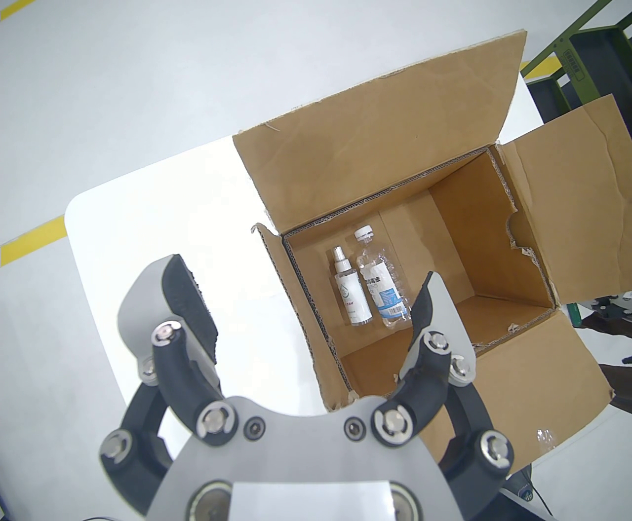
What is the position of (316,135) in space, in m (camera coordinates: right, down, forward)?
(0.007, -0.113, 0.206)

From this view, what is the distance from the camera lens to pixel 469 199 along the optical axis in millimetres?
362

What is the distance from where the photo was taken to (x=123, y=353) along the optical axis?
42.1 centimetres

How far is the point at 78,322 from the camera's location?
40.87 inches

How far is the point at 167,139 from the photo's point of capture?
1.059 metres

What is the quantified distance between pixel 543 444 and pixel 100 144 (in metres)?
1.672

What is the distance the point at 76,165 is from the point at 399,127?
148.2 centimetres

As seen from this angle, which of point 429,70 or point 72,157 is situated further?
point 72,157

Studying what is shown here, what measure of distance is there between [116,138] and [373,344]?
1.406 m

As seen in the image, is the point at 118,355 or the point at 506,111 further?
the point at 118,355

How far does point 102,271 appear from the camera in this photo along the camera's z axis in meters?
0.424

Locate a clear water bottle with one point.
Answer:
[379, 285]

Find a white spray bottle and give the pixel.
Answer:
(351, 290)

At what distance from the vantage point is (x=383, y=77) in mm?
188

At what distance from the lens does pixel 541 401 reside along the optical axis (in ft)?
0.815

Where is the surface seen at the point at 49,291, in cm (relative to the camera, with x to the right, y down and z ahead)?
(-123.4, 13.3, 103.7)

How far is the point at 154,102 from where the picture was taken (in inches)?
41.78

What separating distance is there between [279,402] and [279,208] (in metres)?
0.367

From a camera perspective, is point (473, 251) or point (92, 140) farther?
point (92, 140)
